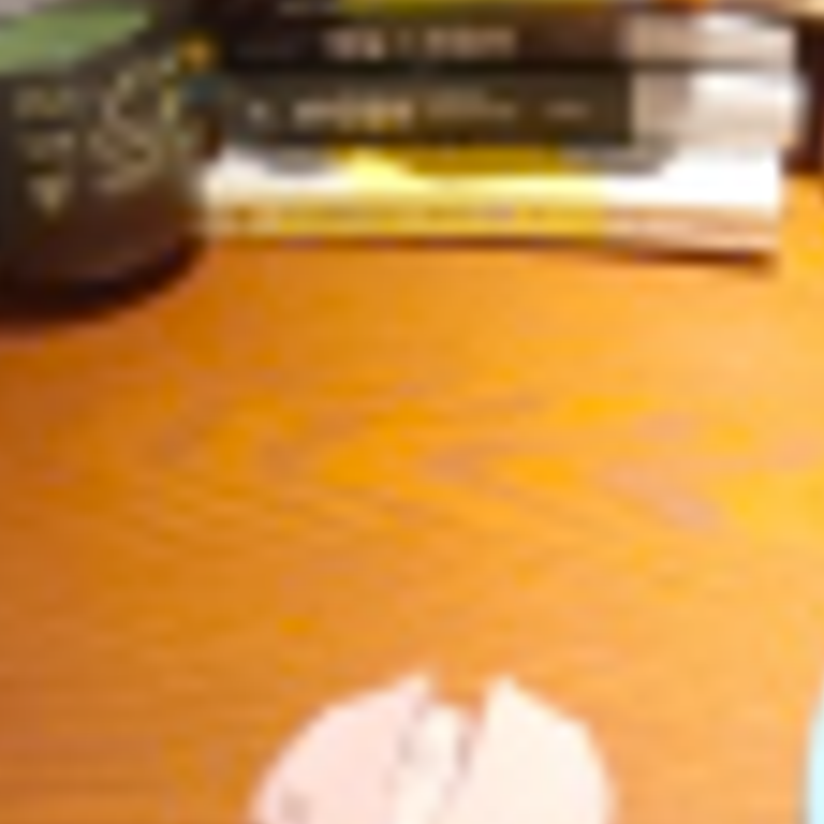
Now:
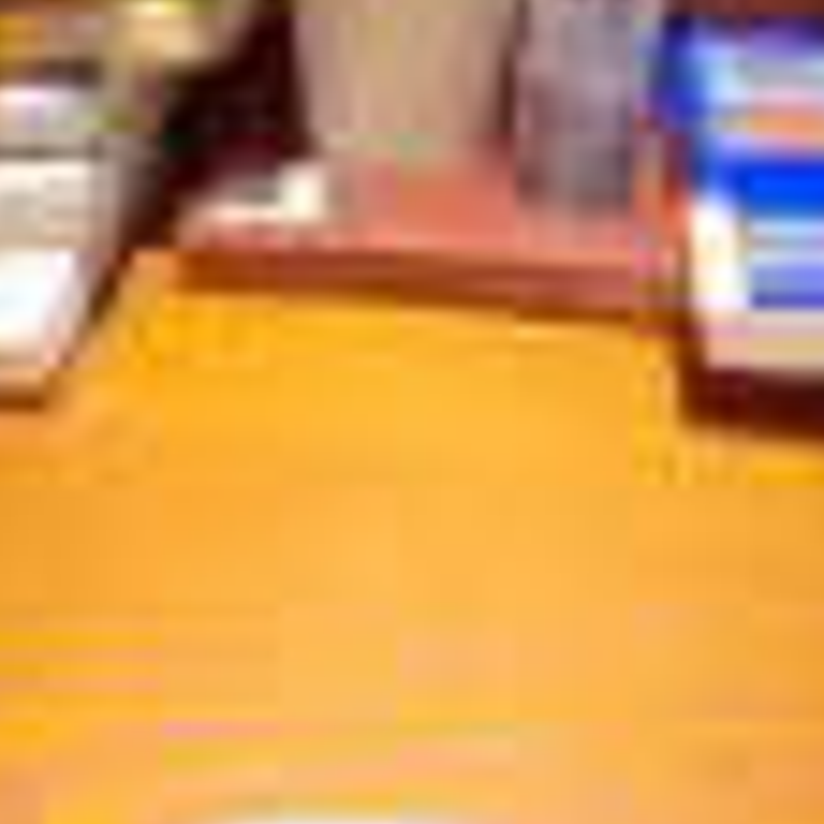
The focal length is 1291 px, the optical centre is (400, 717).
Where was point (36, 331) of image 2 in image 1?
[771, 207]
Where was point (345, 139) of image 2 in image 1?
out of view
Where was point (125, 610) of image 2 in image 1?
out of view
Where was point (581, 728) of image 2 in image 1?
out of view
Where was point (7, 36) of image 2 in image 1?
out of view
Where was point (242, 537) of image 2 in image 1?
out of view
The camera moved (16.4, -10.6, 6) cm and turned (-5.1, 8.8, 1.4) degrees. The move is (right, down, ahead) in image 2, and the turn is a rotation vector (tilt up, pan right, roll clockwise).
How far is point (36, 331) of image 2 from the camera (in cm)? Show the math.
Match in image 1: (771, 207)
Lens distortion: too large to triangulate
Depth ≈ 34.6 cm
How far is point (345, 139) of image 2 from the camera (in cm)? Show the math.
Match in image 1: out of view, so can't triangulate
Depth ≈ 39.7 cm
